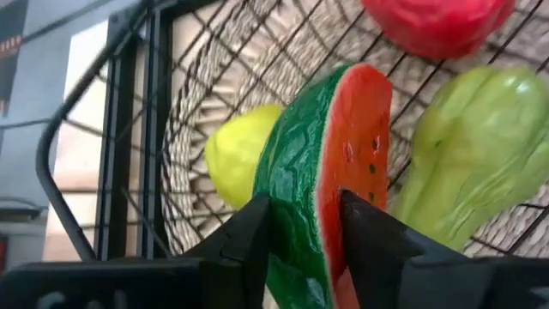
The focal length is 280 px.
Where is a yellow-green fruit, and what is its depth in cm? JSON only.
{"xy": [236, 154], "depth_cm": 16.2}
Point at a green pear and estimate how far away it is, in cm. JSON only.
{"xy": [467, 163], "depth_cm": 14.3}
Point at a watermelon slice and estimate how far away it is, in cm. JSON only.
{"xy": [330, 172], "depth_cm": 9.4}
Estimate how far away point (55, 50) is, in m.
2.050
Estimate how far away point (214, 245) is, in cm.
6.5
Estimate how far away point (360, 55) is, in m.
0.226
